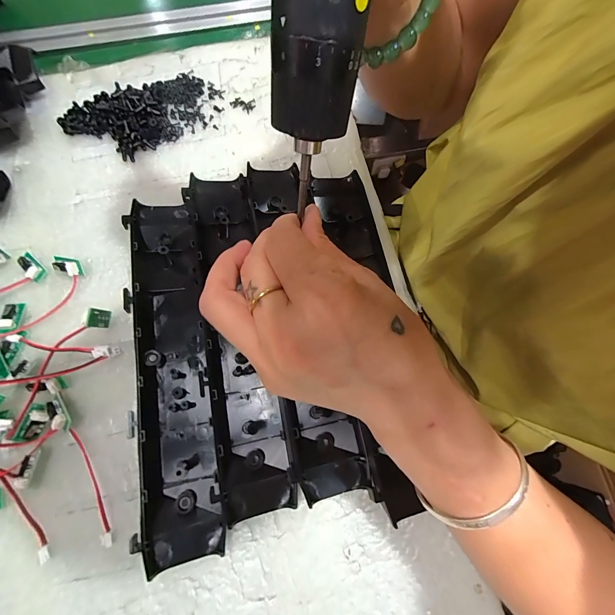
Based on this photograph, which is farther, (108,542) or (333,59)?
(108,542)

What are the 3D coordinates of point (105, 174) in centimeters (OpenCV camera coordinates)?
(-19.8, -13.1, 30.1)

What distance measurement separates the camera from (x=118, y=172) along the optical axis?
302 millimetres

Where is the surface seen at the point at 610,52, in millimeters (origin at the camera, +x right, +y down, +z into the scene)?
(111, -94, 113)

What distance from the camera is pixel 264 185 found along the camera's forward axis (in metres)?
0.290

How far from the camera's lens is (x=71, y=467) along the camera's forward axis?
229 millimetres

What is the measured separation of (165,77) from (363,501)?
17.77 inches

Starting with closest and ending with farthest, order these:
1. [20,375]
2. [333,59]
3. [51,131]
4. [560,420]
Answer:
[333,59]
[560,420]
[20,375]
[51,131]

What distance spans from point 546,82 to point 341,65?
0.302ft

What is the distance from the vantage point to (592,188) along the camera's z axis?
129 millimetres

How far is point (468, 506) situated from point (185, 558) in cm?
18.1

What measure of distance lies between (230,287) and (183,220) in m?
0.175

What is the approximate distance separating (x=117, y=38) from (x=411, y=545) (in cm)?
59.8

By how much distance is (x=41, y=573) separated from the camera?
0.209m

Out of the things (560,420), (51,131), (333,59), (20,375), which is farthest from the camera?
(51,131)

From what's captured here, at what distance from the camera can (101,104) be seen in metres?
0.315

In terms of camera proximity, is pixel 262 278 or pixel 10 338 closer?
pixel 262 278

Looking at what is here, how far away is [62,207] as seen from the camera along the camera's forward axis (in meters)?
0.293

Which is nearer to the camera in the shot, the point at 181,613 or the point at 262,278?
the point at 262,278

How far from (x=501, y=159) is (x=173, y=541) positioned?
297 mm

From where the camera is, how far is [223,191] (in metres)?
0.289

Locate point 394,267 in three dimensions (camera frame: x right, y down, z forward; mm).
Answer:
(78, -36, 274)

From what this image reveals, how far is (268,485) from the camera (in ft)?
0.710
